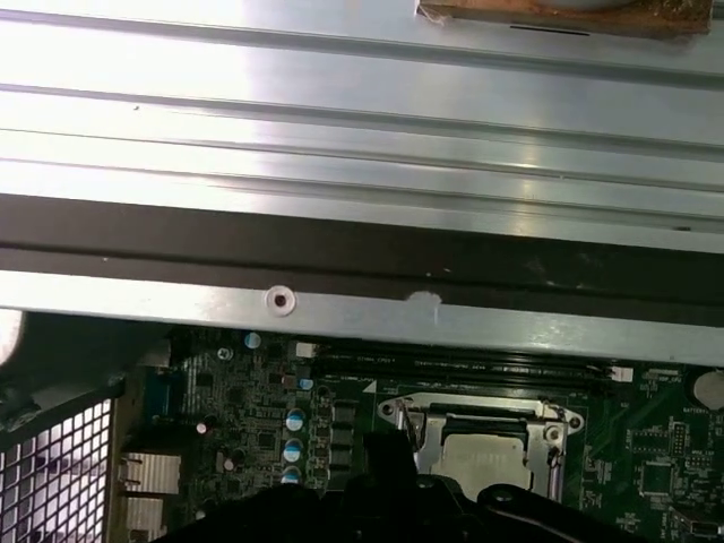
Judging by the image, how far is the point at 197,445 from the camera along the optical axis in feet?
0.699

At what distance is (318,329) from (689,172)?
0.273m

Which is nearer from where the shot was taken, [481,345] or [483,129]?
[481,345]

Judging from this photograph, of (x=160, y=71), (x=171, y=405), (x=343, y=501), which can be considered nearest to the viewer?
(x=343, y=501)

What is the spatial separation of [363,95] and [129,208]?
20.0 cm

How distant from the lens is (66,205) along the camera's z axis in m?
0.070

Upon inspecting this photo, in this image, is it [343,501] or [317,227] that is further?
[343,501]

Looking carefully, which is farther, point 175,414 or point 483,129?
point 483,129

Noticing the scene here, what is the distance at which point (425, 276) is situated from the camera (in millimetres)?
71

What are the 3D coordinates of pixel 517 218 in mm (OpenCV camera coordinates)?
(88, -32, 249)

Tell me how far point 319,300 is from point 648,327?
5.4 centimetres

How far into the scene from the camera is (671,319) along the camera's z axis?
73 mm

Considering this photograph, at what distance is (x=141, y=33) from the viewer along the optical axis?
0.241 m

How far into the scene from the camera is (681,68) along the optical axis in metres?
0.249

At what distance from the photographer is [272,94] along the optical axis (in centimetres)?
24.3

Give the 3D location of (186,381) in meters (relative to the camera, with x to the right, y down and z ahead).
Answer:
(-0.085, 0.052, 0.219)

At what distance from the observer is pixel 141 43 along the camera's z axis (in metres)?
0.241

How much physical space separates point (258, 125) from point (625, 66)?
0.206m

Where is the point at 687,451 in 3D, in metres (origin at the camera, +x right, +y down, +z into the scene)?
(0.166, 0.089, 0.225)

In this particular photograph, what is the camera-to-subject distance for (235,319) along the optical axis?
0.235ft

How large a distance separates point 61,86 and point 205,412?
19.1 centimetres

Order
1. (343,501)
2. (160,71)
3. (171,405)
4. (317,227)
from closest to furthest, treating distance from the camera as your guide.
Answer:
(317,227) < (343,501) < (171,405) < (160,71)

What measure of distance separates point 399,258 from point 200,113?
21.4 cm
